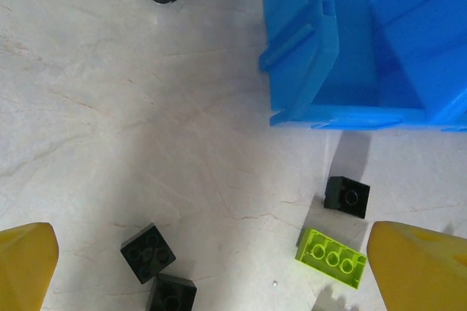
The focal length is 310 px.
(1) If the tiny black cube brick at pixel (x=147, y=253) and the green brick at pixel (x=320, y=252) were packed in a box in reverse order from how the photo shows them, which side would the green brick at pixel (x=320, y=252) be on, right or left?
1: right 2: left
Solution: 2
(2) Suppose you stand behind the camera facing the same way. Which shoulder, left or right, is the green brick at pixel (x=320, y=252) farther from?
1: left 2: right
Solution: 1
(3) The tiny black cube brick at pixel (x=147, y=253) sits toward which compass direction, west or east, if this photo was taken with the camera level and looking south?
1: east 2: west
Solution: 1
